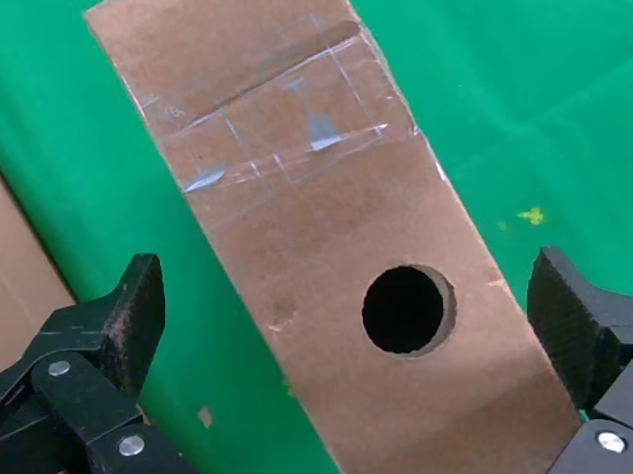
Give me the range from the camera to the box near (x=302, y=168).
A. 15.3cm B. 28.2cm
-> A.
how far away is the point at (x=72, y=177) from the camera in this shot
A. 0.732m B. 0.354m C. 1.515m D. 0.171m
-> B.
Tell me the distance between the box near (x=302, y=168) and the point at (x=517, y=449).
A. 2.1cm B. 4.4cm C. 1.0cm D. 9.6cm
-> D.
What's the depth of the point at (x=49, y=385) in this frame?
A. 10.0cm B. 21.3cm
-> A.
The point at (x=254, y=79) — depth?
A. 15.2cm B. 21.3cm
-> A.
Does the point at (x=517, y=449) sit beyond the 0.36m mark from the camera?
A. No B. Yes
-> A.
